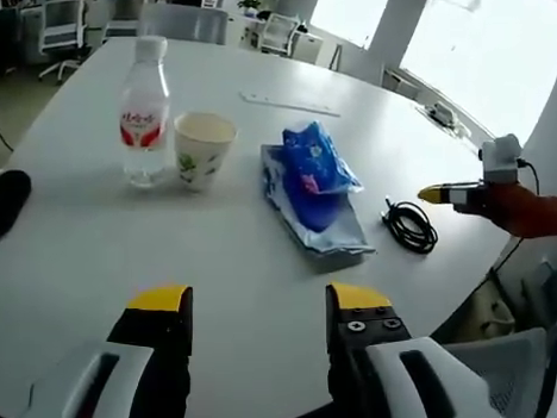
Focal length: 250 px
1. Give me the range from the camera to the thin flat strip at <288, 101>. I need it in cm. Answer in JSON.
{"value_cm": 61.3}
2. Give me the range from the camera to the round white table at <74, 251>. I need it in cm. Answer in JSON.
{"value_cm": 18.7}
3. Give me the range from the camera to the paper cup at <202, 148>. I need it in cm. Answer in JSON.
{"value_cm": 25.2}
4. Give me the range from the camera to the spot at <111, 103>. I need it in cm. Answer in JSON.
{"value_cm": 37.0}
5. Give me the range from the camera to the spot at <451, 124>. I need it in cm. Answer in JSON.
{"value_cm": 141.2}
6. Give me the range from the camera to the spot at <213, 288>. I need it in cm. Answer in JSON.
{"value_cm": 22.7}
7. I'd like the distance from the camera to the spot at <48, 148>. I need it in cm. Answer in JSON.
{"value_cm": 24.6}
